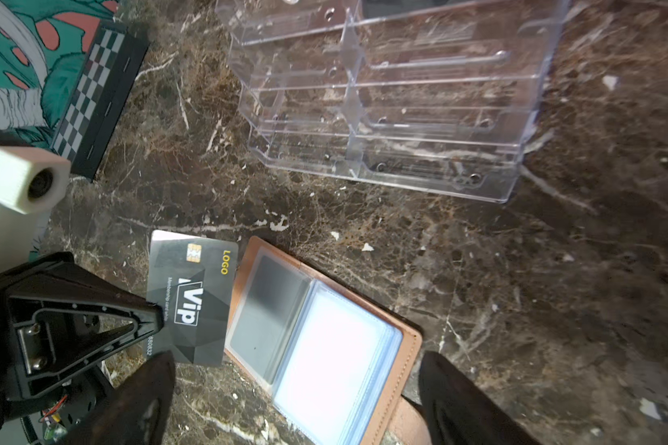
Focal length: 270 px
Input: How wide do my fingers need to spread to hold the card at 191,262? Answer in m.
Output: 0.054 metres
